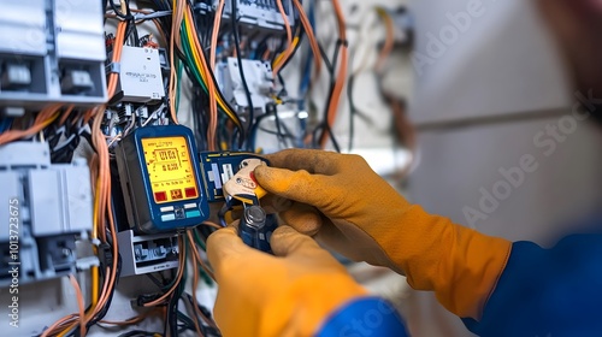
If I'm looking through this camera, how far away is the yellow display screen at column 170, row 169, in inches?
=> 29.3
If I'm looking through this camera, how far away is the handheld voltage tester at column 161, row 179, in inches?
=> 28.9
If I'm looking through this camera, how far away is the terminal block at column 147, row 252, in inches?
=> 29.9
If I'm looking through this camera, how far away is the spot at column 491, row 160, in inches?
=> 39.5
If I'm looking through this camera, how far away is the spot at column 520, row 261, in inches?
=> 29.9
